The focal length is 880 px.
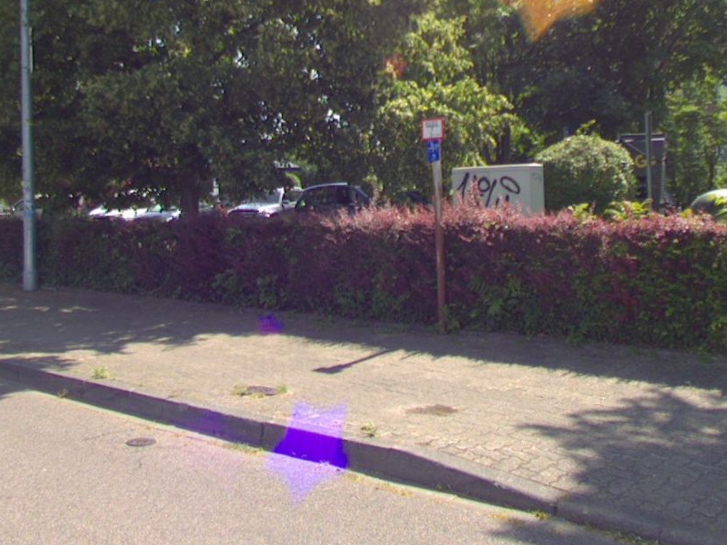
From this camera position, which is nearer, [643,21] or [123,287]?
[123,287]

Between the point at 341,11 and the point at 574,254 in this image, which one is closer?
the point at 574,254

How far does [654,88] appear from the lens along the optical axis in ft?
66.7

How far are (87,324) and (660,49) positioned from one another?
15299mm

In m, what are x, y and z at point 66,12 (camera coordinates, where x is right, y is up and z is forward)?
(-4.50, 3.81, 12.92)

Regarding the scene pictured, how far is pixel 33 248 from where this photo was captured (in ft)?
42.4

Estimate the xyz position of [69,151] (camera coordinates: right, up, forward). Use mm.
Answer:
(-4652, 1842, 13693)

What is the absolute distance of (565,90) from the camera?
20.9m

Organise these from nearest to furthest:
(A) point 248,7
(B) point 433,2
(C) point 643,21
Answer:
1. (A) point 248,7
2. (B) point 433,2
3. (C) point 643,21

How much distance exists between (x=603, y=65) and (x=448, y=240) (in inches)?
648

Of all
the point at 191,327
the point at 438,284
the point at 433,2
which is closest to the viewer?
the point at 438,284

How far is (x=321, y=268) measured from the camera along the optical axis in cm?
954

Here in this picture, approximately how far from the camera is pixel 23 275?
43.5 ft

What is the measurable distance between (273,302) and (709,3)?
14.6 m

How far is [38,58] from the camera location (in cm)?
1289

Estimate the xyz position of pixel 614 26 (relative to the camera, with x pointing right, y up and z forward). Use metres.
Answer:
(6.46, 6.18, 22.64)

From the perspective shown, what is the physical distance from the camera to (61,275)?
12688mm

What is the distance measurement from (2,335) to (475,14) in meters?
21.1

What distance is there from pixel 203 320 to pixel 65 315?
81.4 inches

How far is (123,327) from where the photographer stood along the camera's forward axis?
9.74m

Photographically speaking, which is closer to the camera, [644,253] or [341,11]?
[644,253]

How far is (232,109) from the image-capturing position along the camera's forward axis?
485 inches

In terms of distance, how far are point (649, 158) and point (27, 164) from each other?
1058 centimetres
